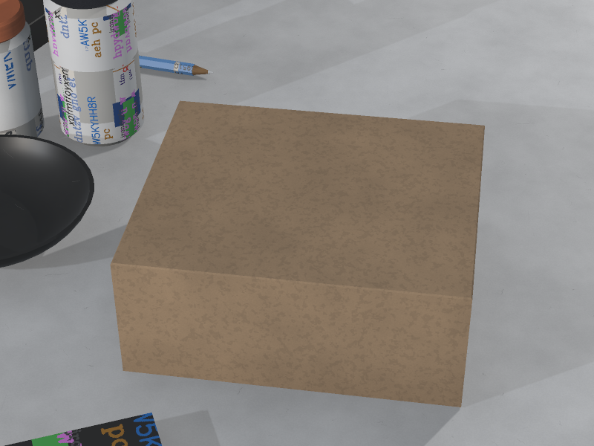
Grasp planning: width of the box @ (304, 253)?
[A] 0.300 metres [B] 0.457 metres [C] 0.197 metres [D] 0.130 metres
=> [C] 0.197 metres
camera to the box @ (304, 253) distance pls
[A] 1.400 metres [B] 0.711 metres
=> [B] 0.711 metres
